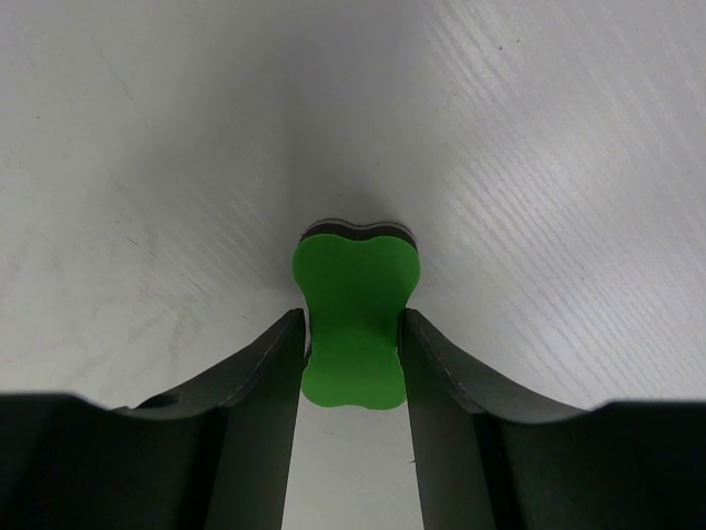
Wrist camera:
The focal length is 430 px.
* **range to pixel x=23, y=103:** 14.1 centimetres
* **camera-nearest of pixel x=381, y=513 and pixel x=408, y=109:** pixel x=408, y=109
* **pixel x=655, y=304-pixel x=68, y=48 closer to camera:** pixel x=68, y=48
